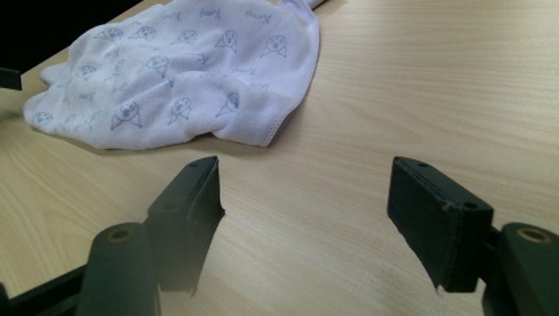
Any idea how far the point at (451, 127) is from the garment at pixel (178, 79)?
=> approximately 22.2 centimeters
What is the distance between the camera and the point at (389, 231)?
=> approximately 15.2 centimeters
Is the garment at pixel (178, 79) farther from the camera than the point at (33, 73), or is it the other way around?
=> the point at (33, 73)
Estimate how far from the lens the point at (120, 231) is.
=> approximately 6.4 centimeters
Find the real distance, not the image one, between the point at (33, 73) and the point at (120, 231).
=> approximately 56.4 centimeters
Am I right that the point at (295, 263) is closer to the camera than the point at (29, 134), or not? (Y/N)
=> Y
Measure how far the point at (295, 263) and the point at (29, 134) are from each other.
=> approximately 36.5 centimeters
